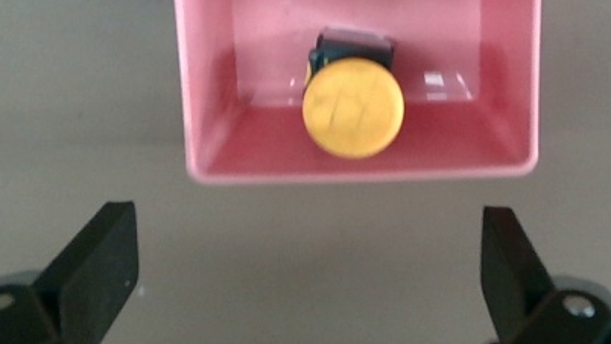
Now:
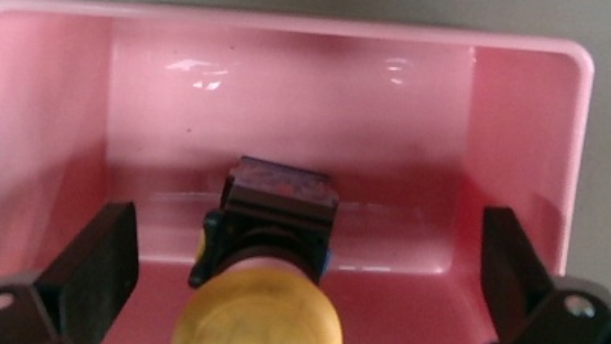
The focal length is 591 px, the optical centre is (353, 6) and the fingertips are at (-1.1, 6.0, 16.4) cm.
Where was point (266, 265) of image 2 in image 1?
[352, 60]
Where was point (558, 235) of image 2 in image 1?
[531, 55]
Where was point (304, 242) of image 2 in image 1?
[374, 57]
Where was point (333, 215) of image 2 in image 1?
[391, 48]
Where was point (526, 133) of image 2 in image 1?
out of view
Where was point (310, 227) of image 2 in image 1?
[377, 55]
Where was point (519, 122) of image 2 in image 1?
out of view
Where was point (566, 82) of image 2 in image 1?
out of view
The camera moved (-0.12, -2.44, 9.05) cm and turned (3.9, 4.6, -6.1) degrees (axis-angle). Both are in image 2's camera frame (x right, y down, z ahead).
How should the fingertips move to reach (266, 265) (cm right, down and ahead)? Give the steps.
Same point in image 1: (352, 60)
Lens distortion: small
Without the rotation = (352, 60) rotated by (-3.9, -4.6, 6.1) degrees = (296, 98)
Parallax in y = 98 - 265 = -167 px
Pixels from centre = 98 - 6 = 92 px
Depth = (focal length · move down - pixels from centre · move ahead) / parallax = (591 · (-2.44) - 92 · 9.05) / (-167) = (-1442.04 - 832.6) / (-167) = -2274.64 / (-167) = 13.6 cm
Right of the camera = (x - centre x) · depth / focal length = (266 - 353) · 13.6 / 591 = -2.0 cm
Down from the camera = (y - centre y) · depth / focal length = (265 - 6) · 13.6 / 591 = 6.0 cm
Offset = (right, down, depth) - fingertips = (-2.0, 6.0, 13.6) - (-1.1, 6.0, 16.4) = (-0.9, 0.0, -2.8) cm
Would the fingertips close on that exact spot? maybe
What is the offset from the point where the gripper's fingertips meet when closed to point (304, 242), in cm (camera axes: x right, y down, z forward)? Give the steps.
Same point in image 1: (374, 57)
Lens distortion: small
Without the rotation = (374, 57) rotated by (-3.9, -4.6, 6.1) degrees = (319, 97)
Parallax in y = 97 - 242 = -145 px
Pixels from centre = 97 - 6 = 91 px
Depth = (focal length · move down - pixels from centre · move ahead) / parallax = (591 · (-2.44) - 91 · 9.05) / (-145) = (-1442.04 - 823.55) / (-145) = -2265.59 / (-145) = 15.6 cm
Right of the camera = (x - centre x) · depth / focal length = (304 - 353) · 15.6 / 591 = -1.3 cm
Down from the camera = (y - centre y) · depth / focal length = (242 - 6) · 15.6 / 591 = 6.2 cm
Offset = (right, down, depth) - fingertips = (-1.3, 6.2, 15.6) - (-1.1, 6.0, 16.4) = (-0.2, 0.2, -0.8) cm
Would the fingertips close on that exact spot? yes
